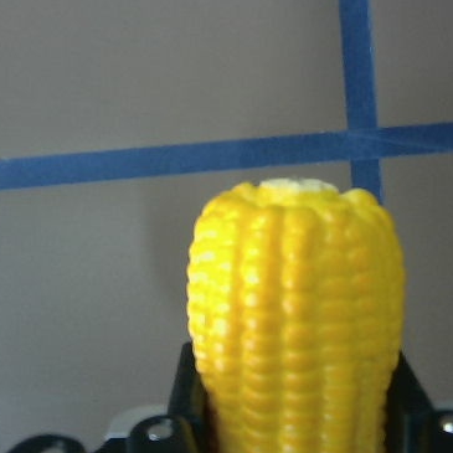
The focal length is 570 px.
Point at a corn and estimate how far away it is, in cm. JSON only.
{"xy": [296, 278], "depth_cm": 11.8}
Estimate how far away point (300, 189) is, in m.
0.135
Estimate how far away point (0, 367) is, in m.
0.189
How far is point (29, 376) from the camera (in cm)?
19.0
